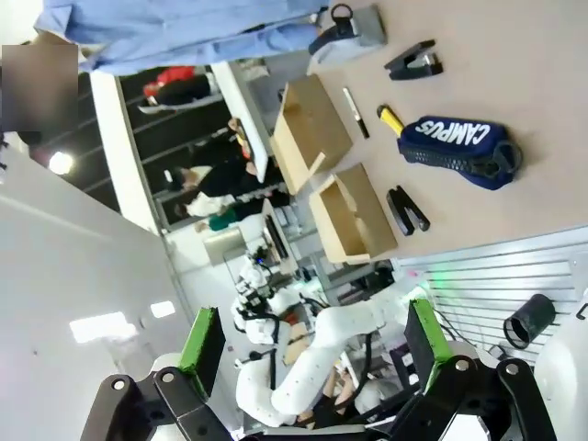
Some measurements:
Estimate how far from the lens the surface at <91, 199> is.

~3313 millimeters

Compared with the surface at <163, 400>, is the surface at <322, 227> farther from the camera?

Yes

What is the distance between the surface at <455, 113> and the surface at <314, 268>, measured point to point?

~2149 millimeters

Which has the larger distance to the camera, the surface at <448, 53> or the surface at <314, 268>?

The surface at <314, 268>

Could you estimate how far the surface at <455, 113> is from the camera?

~470 millimeters

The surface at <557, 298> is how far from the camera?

~520 millimeters

